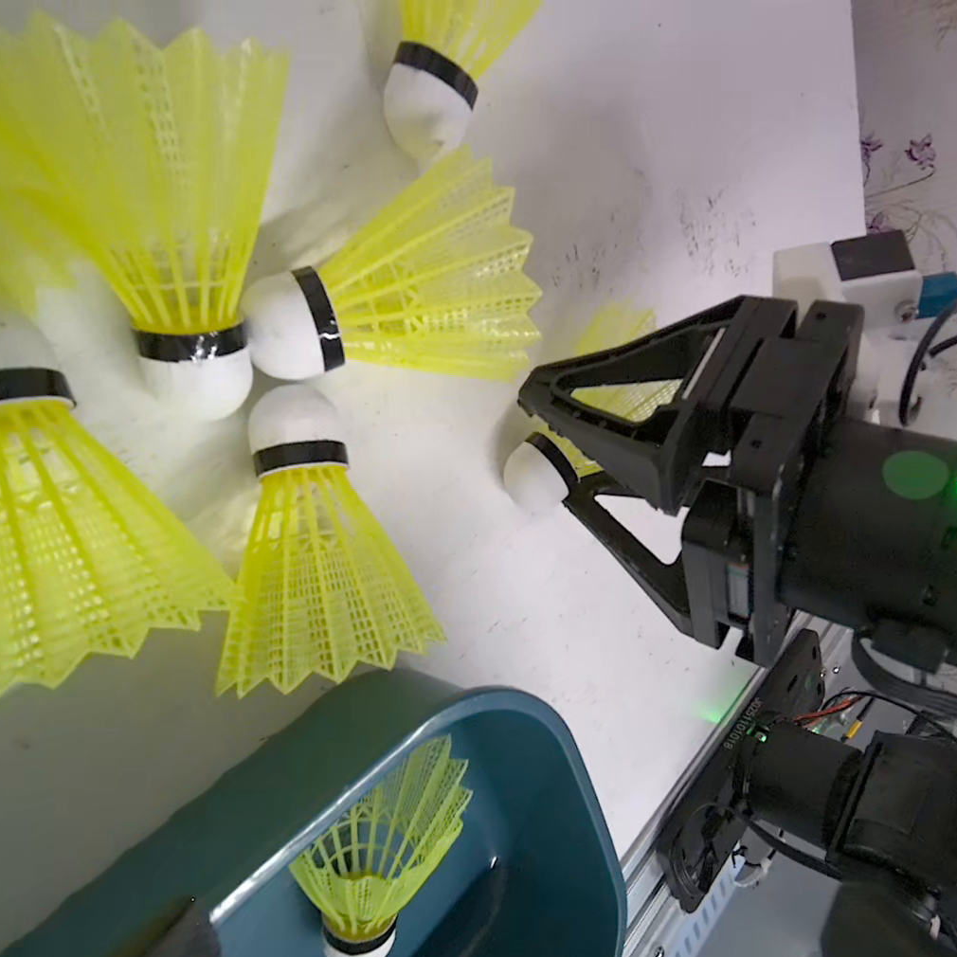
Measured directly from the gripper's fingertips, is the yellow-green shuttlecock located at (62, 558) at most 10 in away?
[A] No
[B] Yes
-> B
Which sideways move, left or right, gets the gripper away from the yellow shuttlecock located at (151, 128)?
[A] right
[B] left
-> A
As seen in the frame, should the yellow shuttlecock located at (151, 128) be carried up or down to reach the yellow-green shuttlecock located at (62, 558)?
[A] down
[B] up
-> A
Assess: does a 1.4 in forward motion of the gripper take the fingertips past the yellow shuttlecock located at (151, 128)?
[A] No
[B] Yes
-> A
